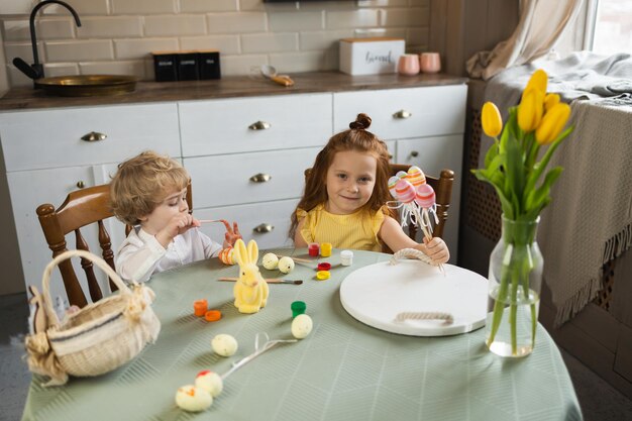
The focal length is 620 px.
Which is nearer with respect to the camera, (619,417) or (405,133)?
(619,417)

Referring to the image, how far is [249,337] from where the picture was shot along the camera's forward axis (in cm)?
118

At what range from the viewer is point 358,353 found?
1.12m

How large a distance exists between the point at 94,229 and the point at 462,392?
183 cm

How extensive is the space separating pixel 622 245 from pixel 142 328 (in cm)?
159

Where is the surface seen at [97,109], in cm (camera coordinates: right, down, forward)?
(-82, -38, 234)

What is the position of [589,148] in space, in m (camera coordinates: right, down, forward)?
(0.92, -0.21, 2.09)

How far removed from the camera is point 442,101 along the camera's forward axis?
9.02ft

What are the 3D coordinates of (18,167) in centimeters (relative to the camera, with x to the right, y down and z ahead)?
(-110, -16, 231)

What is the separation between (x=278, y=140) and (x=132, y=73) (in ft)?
2.66

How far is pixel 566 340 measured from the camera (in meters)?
2.37

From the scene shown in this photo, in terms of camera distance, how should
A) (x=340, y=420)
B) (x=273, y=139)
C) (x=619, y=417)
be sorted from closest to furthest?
(x=340, y=420)
(x=619, y=417)
(x=273, y=139)

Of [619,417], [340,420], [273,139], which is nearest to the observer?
[340,420]

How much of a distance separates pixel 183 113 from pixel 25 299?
122 cm

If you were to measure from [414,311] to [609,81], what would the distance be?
1.62m

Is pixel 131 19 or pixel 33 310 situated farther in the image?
pixel 131 19

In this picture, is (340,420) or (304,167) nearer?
(340,420)

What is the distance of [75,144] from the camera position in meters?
2.35

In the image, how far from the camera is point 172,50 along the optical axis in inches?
113

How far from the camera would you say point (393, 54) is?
9.84 ft

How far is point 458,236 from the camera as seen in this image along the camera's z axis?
3.02m

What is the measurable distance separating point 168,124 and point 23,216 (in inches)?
25.3

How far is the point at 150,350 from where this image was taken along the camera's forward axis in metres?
1.15
